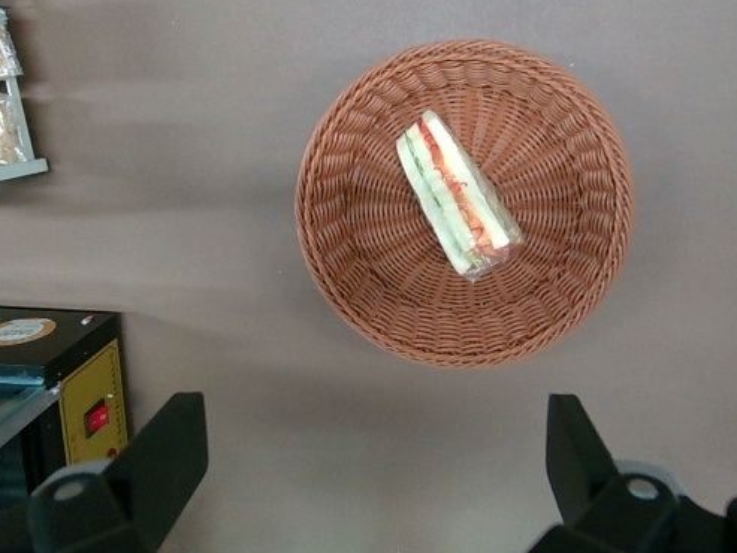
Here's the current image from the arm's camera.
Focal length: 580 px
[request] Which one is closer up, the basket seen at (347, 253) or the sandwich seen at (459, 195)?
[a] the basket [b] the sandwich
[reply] b
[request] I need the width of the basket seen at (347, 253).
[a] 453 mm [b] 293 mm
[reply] b
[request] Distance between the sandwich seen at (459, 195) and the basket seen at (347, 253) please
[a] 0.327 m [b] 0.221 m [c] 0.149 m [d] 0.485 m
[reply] c
